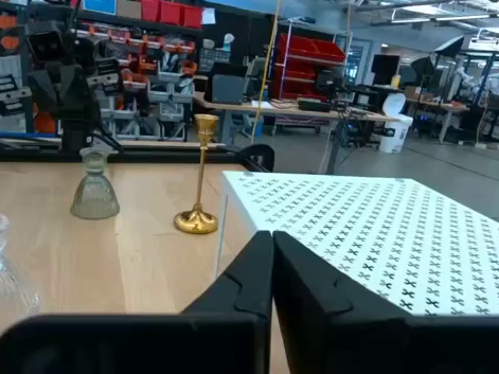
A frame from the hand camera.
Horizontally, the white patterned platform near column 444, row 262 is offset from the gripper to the right.
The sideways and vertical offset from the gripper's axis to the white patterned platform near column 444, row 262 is 4.8 inches right and 2.6 inches down.
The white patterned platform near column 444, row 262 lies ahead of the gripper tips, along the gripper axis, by 3.5 inches.
